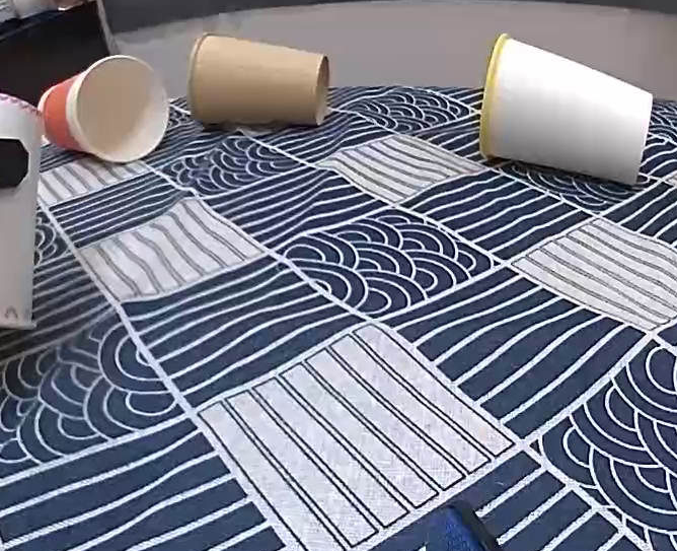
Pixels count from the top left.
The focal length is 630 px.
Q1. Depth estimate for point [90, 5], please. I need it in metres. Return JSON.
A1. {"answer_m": 1.039}

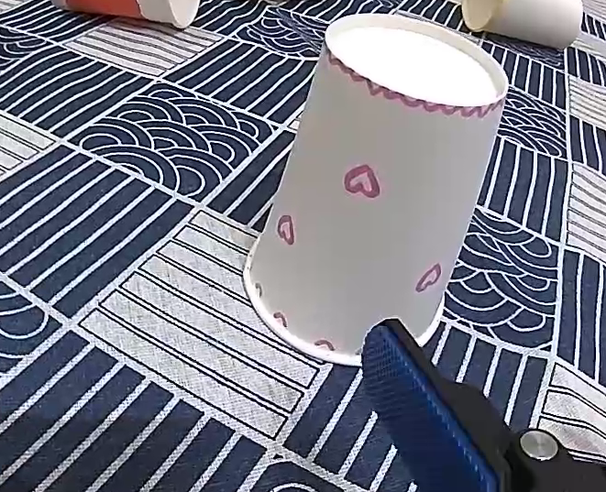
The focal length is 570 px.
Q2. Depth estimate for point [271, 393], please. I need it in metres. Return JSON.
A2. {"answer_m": 0.172}

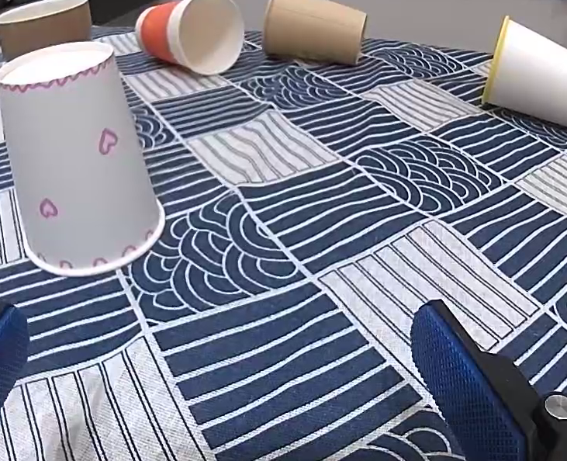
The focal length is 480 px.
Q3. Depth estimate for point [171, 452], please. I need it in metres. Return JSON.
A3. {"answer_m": 0.143}

